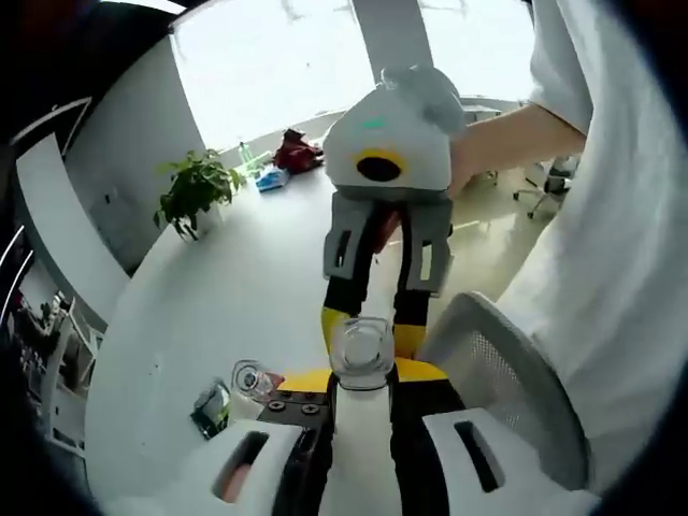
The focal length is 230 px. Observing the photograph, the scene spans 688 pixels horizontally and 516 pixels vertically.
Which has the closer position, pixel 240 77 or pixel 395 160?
pixel 395 160

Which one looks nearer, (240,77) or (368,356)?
(368,356)

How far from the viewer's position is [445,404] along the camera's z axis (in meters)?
0.061

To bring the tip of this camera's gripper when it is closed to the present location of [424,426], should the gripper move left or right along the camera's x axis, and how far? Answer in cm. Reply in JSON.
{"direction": "right", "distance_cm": 2.5}

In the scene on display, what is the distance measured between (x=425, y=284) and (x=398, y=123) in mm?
97

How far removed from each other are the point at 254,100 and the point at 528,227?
272.8 cm

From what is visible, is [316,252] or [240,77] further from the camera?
[240,77]

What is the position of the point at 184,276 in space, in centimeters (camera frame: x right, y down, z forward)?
(-56.4, 6.5, 63.3)

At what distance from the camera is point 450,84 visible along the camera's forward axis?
92 mm

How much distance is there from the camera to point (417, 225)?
0.482 feet

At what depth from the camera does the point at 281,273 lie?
1.740 feet

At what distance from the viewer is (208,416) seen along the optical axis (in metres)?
0.282

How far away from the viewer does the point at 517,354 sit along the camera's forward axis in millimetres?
159

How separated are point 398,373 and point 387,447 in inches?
9.59

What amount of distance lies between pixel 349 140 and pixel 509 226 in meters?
1.971

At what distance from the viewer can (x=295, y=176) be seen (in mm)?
1015

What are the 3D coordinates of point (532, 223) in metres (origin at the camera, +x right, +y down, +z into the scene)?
(1.603, -0.302, 1.480)

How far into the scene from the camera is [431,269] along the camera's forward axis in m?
0.139

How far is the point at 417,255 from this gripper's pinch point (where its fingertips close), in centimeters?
7.3

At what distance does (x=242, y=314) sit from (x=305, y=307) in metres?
0.157

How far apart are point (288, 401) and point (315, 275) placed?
1.418 feet

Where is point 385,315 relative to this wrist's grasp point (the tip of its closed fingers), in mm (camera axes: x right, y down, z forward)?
(67, 50, 261)

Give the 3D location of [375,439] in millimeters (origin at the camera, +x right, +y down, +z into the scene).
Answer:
(38, 249, 237)

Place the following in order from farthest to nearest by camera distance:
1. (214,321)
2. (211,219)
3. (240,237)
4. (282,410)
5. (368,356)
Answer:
(211,219) → (240,237) → (214,321) → (368,356) → (282,410)

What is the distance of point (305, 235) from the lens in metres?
0.620

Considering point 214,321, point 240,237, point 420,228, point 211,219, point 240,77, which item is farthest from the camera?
point 240,77

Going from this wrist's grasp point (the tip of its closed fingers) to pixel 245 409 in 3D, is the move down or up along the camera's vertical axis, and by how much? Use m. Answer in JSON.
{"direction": "down", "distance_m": 0.082}
